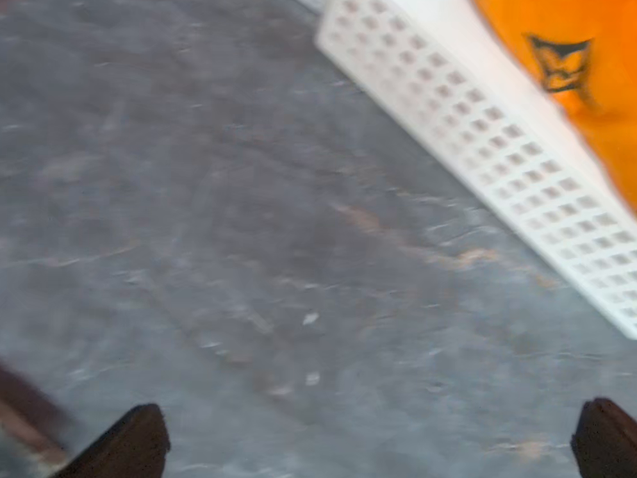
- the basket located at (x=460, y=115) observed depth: 26.7 centimeters
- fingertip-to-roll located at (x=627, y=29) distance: 28.7 centimeters
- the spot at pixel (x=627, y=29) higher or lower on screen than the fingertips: higher
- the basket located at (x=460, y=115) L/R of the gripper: right
